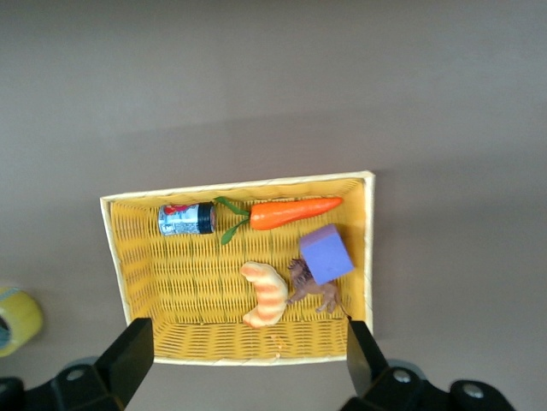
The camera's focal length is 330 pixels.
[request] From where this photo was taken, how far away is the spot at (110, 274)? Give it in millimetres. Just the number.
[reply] 579
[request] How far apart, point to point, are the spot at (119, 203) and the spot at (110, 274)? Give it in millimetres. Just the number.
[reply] 161
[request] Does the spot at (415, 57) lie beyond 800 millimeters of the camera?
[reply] No.
